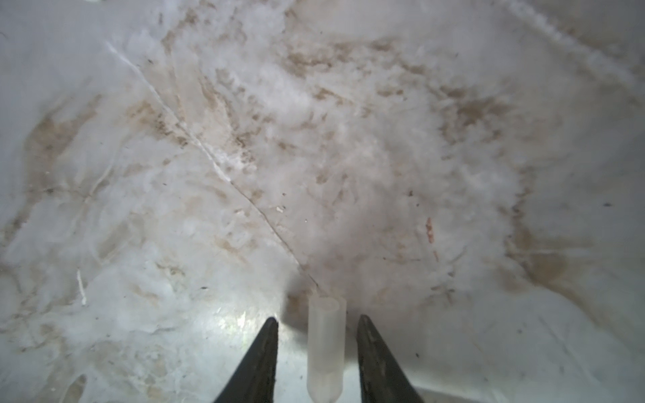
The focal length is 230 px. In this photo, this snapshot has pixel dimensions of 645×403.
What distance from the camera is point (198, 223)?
0.351ft

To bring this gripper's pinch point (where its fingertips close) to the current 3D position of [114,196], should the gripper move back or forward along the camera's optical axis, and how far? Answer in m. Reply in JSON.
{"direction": "forward", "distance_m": 0.020}

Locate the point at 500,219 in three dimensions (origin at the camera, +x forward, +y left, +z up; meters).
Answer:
(0.085, -0.069, -0.007)

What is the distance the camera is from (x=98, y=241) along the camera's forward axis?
118 mm

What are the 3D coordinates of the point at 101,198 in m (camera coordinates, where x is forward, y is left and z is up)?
(0.115, 0.110, 0.000)

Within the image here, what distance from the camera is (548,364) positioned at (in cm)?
8.6

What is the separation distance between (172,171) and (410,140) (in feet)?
0.35

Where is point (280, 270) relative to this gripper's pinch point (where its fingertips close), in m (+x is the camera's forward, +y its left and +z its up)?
(0.007, 0.016, 0.020)

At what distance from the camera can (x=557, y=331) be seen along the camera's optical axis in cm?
8.5

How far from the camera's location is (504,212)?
8.5 cm

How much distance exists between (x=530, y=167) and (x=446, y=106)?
3.6cm

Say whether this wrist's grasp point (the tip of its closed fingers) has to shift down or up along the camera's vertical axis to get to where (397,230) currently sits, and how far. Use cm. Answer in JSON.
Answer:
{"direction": "up", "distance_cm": 3.9}

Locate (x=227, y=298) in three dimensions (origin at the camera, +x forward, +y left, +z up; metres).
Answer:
(0.107, 0.043, -0.044)

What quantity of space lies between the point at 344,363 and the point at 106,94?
0.16 metres

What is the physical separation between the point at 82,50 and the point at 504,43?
18.5cm

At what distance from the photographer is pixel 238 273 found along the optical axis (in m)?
0.10

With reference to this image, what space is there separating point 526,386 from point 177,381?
15.7 cm

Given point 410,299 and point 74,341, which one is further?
point 74,341

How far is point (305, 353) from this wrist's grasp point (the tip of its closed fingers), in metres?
0.02

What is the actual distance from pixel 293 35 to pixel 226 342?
0.437 feet

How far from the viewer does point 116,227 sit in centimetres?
11.5

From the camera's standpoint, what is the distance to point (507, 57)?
81 mm

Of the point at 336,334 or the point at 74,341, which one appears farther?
the point at 74,341

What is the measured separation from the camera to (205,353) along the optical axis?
0.11 m

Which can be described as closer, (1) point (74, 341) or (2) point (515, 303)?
(2) point (515, 303)
